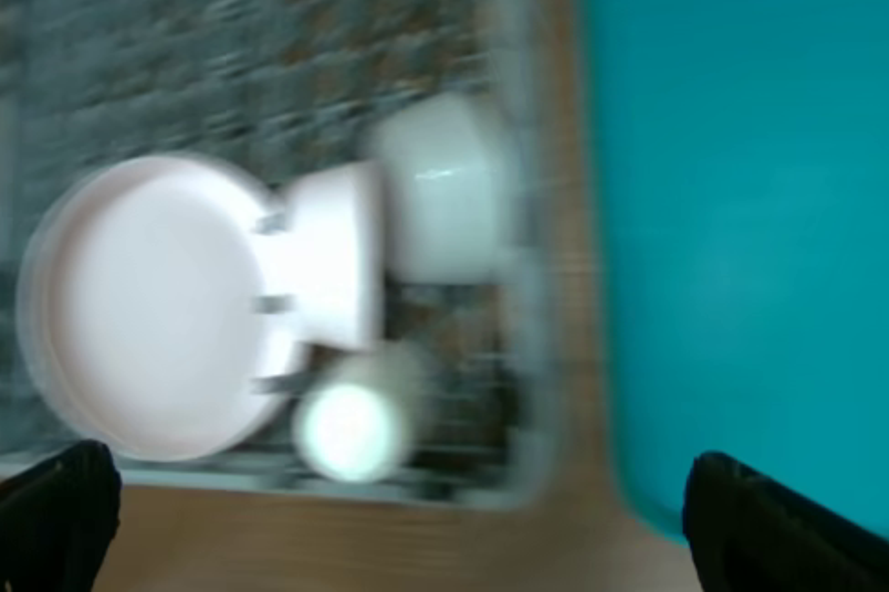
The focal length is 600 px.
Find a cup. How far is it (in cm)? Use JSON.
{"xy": [440, 145], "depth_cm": 31.9}
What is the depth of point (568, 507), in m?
0.390
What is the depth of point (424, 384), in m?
0.372
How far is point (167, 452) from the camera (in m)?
0.384
